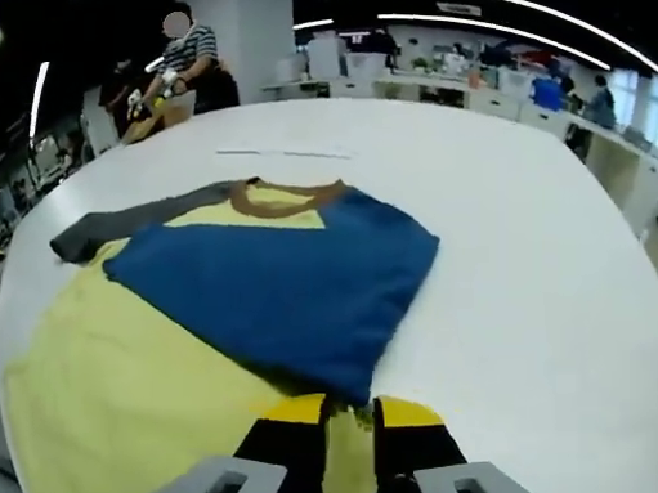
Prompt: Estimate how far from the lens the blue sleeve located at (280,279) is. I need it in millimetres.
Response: The blue sleeve located at (280,279) is at a depth of 182 millimetres.

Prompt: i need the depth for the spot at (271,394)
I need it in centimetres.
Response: Looking through the camera, the spot at (271,394) is about 12.5 centimetres away.

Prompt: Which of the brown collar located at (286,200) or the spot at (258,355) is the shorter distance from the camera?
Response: The nearer to the camera, of the brown collar located at (286,200) and the spot at (258,355), is the spot at (258,355).

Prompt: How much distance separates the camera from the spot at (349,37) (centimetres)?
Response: The camera is separated from the spot at (349,37) by 387.1 centimetres.

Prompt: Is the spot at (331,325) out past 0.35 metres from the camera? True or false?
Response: False

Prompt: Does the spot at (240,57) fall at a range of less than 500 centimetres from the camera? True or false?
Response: True

